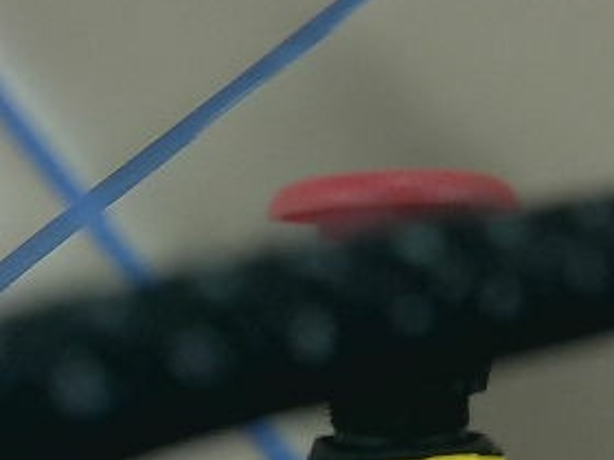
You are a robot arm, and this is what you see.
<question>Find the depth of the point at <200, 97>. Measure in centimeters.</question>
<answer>40.9</answer>
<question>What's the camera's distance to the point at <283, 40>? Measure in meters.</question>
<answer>0.415</answer>
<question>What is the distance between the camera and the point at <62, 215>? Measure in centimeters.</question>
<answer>39.7</answer>
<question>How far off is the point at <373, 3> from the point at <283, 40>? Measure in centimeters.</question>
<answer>4.1</answer>
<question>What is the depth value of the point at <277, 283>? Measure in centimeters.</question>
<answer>14.2</answer>
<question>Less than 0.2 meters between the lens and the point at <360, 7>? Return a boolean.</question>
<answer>False</answer>
